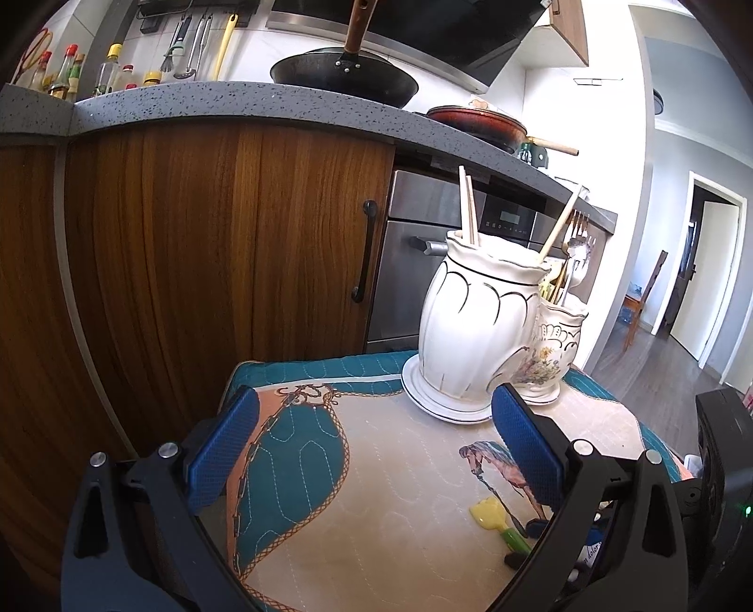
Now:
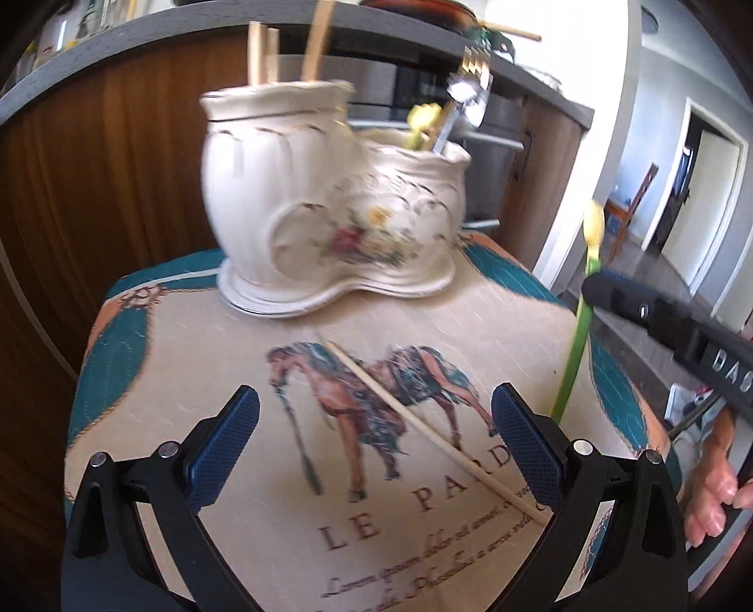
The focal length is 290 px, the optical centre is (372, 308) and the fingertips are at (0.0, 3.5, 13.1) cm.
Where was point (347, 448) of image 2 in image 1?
[535, 507]
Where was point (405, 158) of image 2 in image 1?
[565, 314]
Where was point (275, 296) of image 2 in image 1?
[466, 407]
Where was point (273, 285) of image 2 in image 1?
[471, 399]
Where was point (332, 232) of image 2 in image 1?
[522, 364]
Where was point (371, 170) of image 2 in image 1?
[545, 321]
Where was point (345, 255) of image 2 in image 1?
[517, 378]
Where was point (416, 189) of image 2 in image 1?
[566, 335]
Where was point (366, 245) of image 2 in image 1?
[531, 371]
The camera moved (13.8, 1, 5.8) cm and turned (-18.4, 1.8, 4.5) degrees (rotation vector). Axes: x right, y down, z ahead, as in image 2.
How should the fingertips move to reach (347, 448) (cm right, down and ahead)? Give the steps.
Same point in image 1: (535, 507)
Lens distortion: too large to triangulate
Depth ~ 13.9 cm
Right of the camera ~ -1.3 cm
Down from the camera ~ 7.3 cm
Offset = (right, down, depth) - fingertips = (-1.3, 7.3, 13.9) - (0.0, 3.5, 13.1) = (-1.3, 3.8, 0.8) cm
Would the fingertips close on that exact spot? no
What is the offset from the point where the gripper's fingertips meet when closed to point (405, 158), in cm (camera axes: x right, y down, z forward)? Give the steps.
Same point in image 1: (565, 314)
Lens distortion: too large to triangulate
Depth ~ 14.4 cm
Right of the camera ~ 1.8 cm
Down from the camera ~ -8.3 cm
Offset = (right, down, depth) - fingertips = (1.8, -8.3, 14.4) - (0.0, 3.5, 13.1) = (1.8, -11.8, 1.3) cm
Would the fingertips close on that exact spot? no
